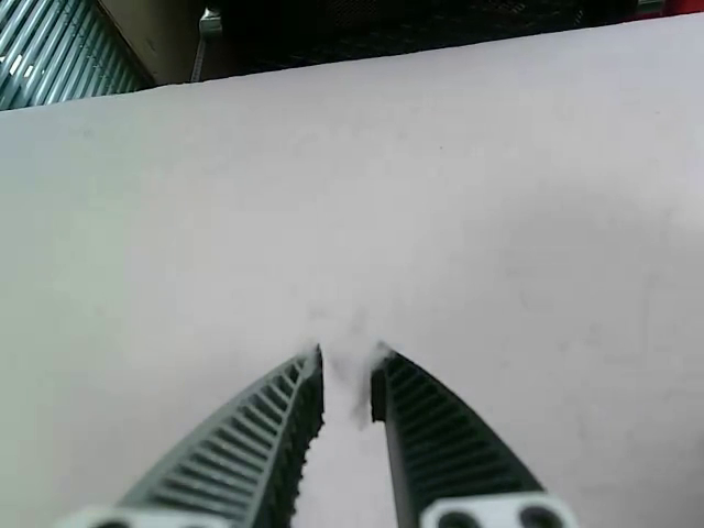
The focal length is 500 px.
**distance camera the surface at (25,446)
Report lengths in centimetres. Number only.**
21.0

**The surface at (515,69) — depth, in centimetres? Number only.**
30.1

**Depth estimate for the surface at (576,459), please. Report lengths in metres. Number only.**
0.181

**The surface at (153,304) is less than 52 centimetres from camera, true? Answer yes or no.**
yes

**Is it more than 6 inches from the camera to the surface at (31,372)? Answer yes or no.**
yes

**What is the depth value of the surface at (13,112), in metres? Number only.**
0.346

